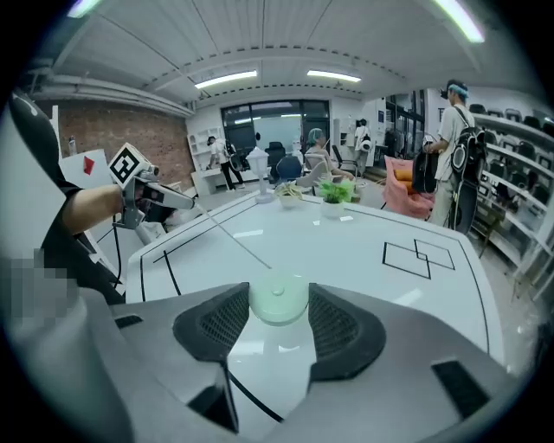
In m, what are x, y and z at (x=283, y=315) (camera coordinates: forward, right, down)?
(0.081, 0.003, 0.068)

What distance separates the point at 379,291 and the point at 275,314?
17.0 cm

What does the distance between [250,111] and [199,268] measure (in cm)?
497.3

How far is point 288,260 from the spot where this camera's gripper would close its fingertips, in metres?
0.130

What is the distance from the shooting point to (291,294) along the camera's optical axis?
9.2 cm

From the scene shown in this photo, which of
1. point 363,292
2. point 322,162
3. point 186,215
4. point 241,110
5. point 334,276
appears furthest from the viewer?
point 241,110

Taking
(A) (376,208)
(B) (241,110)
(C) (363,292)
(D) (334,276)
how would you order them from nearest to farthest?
(C) (363,292) < (D) (334,276) < (A) (376,208) < (B) (241,110)

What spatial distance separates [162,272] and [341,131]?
16.061 ft

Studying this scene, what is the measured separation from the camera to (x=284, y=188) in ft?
1.270

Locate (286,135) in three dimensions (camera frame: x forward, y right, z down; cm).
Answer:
(398.4, 28.2, -290.7)

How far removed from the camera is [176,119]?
259.3cm

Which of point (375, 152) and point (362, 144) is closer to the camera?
point (362, 144)

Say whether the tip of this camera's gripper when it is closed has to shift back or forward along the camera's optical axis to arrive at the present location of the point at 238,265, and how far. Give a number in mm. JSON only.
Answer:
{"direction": "forward", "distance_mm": 126}

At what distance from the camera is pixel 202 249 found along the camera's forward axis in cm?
27.9

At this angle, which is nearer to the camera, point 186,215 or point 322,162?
point 322,162

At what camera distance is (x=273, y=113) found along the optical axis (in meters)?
3.613

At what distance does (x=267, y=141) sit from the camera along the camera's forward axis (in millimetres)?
4031

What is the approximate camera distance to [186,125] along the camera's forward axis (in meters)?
3.122

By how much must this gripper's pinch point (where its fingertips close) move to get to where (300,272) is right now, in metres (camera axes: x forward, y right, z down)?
(0.100, 0.044, 0.033)

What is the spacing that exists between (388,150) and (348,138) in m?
2.182

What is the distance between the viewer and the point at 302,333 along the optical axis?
12.6 cm

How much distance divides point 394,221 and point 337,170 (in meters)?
1.788

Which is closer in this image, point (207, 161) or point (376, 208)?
point (376, 208)

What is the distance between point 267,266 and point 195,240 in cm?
22.6

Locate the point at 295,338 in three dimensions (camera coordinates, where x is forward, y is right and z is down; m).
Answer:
(0.122, 0.020, 0.139)

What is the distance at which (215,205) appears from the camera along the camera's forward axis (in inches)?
114.69

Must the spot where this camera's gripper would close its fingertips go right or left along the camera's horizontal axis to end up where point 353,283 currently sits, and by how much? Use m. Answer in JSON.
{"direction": "right", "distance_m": 0.121}
